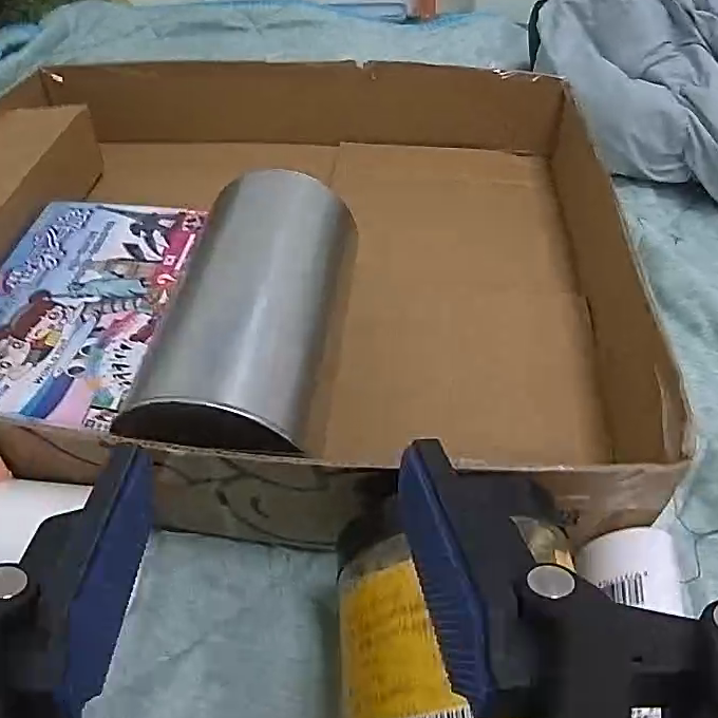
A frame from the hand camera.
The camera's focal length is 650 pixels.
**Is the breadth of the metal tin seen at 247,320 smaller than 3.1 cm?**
no

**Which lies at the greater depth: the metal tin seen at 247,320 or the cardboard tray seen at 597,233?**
cardboard tray

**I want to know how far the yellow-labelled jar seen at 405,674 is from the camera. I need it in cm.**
15.5

